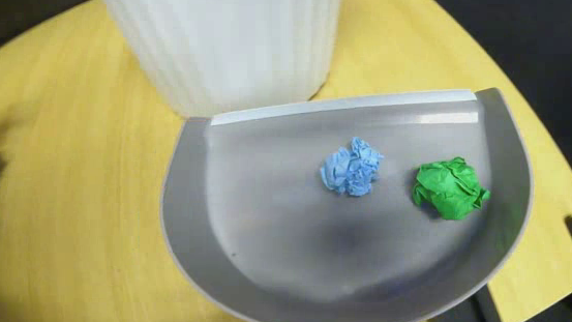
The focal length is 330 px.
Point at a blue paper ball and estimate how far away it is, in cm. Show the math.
Position in the image: (351, 167)
Edge pixels: (330, 154), (373, 183)
Apparent size = √((373 - 330)² + (183 - 154)²) = 52 px
Actual size ≈ 2.9 cm
Distance from the camera = focal length × actual size / apparent size = 330 × 2.9 / 52 = 18.4 cm
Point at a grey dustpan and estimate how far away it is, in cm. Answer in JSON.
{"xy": [281, 241], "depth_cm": 17.3}
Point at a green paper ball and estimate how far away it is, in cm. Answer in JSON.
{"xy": [449, 188], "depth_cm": 15.4}
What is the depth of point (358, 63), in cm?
30.4
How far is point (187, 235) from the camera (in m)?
0.161
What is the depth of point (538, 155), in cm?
26.3
